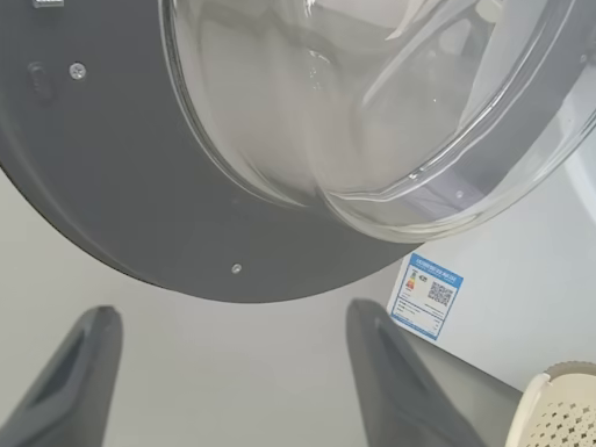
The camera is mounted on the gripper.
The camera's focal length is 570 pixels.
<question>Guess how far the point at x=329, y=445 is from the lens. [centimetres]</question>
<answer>About 59.4 centimetres.</answer>
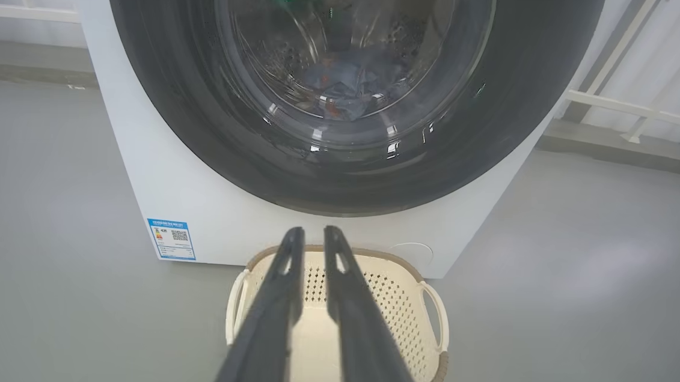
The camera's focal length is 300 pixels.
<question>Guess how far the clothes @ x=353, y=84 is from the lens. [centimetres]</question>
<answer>About 40.7 centimetres.</answer>
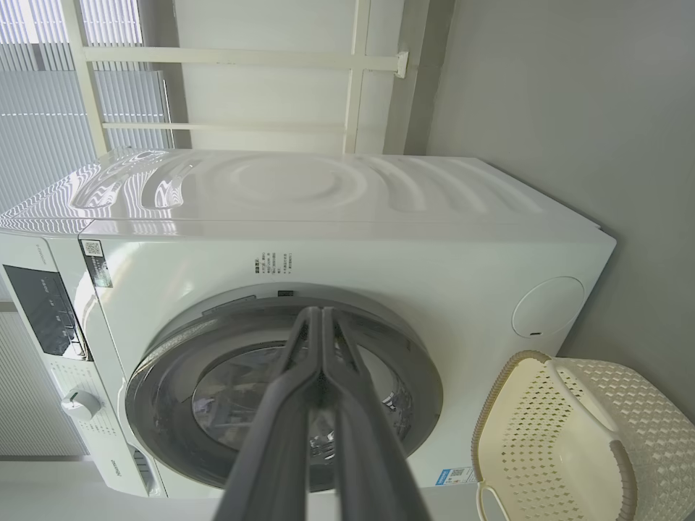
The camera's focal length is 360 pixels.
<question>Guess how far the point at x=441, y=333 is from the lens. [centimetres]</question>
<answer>About 50.9 centimetres.</answer>
